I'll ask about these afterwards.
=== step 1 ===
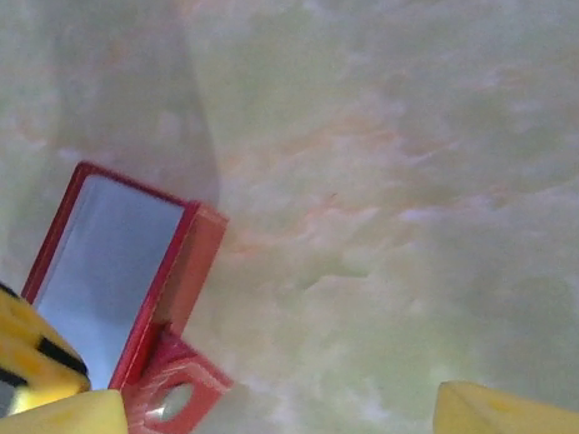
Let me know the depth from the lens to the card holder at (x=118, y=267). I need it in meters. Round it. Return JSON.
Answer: {"answer_m": 0.22}
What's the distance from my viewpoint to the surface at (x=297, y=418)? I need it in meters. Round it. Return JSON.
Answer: {"answer_m": 0.20}
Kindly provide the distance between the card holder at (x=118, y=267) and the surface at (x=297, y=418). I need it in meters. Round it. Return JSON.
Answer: {"answer_m": 0.10}
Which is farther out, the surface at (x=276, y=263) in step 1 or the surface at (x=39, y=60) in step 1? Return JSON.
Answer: {"answer": "surface at (x=39, y=60) in step 1"}
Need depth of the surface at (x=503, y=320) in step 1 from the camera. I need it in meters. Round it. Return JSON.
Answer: {"answer_m": 0.19}
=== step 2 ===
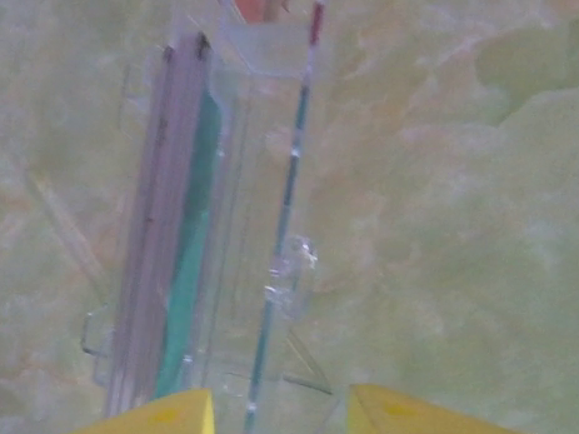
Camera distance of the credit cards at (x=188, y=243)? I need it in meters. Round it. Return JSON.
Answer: {"answer_m": 0.21}
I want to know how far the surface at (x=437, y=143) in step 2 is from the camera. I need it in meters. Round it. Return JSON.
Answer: {"answer_m": 0.18}
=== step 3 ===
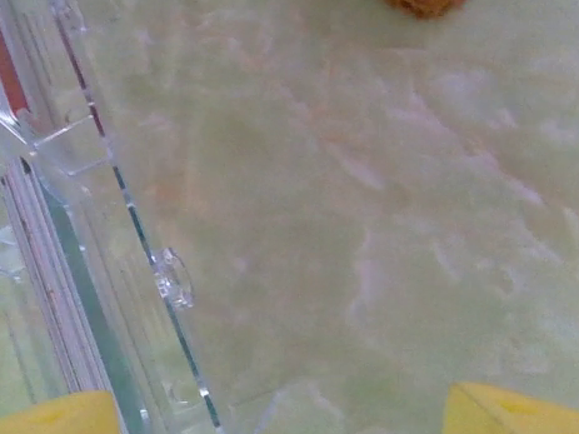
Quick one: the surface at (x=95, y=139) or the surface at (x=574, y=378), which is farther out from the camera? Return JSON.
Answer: {"answer": "surface at (x=95, y=139)"}
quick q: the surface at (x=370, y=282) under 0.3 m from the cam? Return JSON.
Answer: {"answer": true}
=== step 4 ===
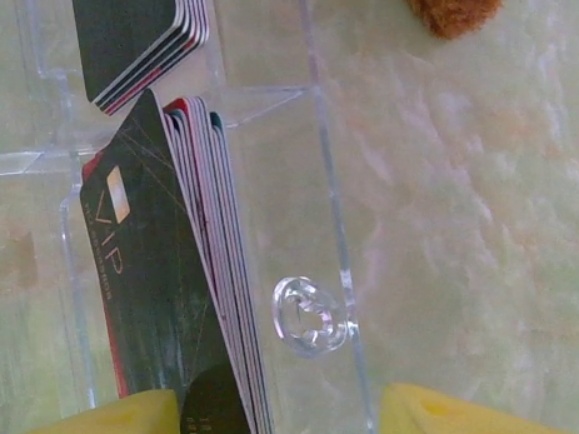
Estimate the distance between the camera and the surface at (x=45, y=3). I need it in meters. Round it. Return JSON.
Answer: {"answer_m": 0.17}
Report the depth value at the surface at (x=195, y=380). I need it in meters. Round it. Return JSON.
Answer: {"answer_m": 0.09}
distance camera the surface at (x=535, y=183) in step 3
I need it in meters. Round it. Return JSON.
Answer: {"answer_m": 0.21}
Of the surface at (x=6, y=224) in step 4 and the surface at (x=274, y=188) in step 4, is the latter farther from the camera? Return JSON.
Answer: {"answer": true}
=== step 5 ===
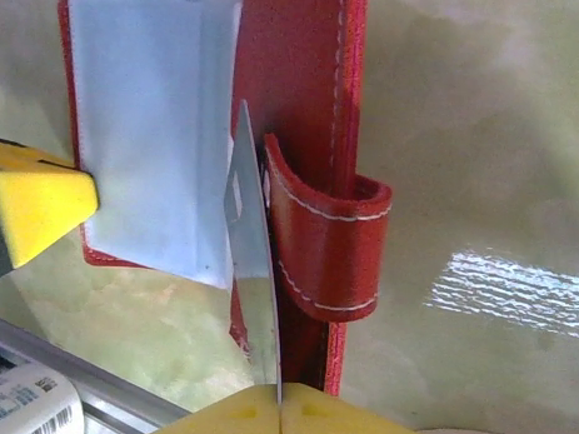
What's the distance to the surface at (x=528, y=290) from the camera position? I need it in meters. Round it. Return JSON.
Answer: {"answer_m": 0.13}
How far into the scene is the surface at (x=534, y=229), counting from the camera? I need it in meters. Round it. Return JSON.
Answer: {"answer_m": 0.13}
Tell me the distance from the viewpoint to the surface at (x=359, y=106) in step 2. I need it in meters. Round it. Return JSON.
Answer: {"answer_m": 0.19}
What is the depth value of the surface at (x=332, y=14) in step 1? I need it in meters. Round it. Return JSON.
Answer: {"answer_m": 0.23}
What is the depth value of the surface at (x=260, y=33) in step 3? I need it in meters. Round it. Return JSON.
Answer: {"answer_m": 0.24}
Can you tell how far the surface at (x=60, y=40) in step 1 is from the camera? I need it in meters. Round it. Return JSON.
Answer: {"answer_m": 0.26}
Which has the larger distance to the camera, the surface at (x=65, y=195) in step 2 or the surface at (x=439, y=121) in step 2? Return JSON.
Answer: {"answer": "surface at (x=65, y=195) in step 2"}
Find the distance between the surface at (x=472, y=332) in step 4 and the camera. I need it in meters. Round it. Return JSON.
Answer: {"answer_m": 0.25}
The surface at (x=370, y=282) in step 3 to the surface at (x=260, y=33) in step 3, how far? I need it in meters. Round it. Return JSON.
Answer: {"answer_m": 0.13}
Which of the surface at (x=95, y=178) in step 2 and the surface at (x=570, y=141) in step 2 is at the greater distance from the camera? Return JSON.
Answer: {"answer": "surface at (x=95, y=178) in step 2"}
